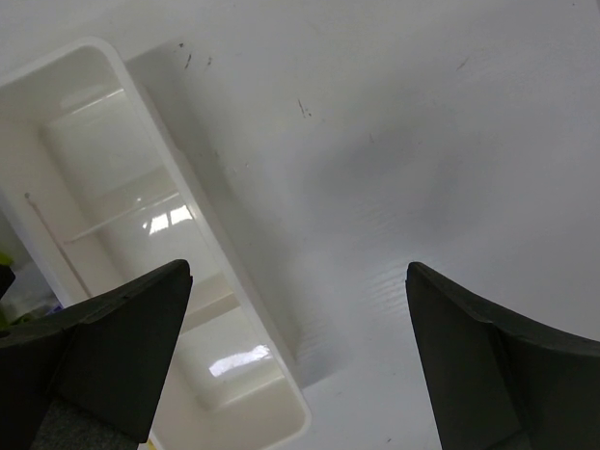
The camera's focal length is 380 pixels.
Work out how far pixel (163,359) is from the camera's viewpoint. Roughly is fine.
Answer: Roughly 5 in.
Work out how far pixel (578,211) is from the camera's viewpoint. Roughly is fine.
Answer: Roughly 12 in.
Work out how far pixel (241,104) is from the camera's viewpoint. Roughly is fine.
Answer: Roughly 11 in.
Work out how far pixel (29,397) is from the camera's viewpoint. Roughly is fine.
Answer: Roughly 3 in.
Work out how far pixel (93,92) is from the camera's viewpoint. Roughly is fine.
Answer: Roughly 10 in.
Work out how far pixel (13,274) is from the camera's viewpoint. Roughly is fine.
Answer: Roughly 11 in.
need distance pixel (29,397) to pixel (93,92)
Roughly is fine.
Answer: Roughly 9 in.
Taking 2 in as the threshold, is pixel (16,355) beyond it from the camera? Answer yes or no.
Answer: Yes.
